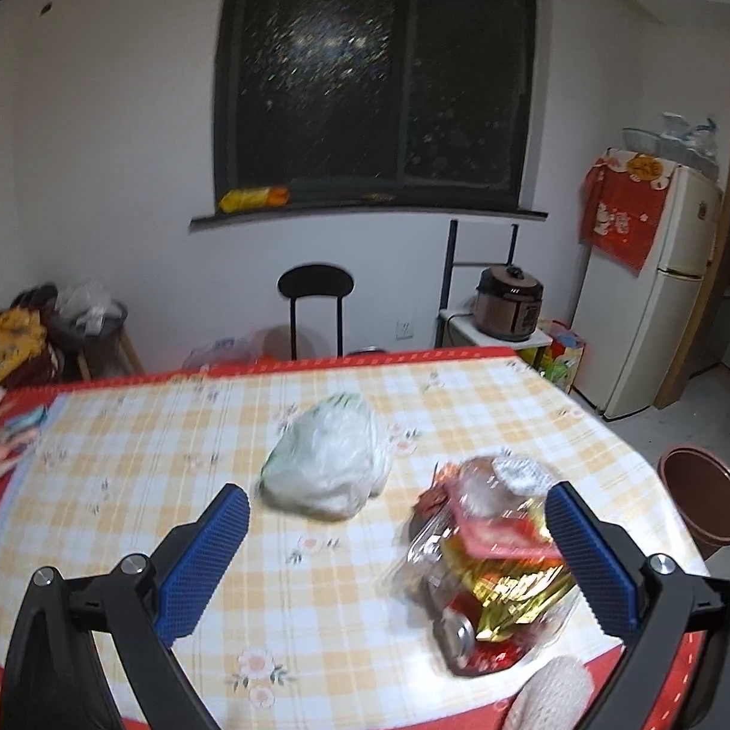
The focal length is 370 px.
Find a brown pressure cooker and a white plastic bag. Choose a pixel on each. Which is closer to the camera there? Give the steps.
Brown pressure cooker: pixel (509, 293), depth ≈ 136.7 cm
White plastic bag: pixel (329, 461), depth ≈ 42.8 cm
Comparison: 42.8 < 136.7
Closer to the camera: white plastic bag
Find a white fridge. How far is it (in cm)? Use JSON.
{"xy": [630, 320], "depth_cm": 152.6}
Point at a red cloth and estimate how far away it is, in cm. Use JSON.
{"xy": [626, 188], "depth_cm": 133.2}
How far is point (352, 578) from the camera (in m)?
0.38
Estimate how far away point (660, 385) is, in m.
1.81
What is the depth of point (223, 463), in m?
0.50
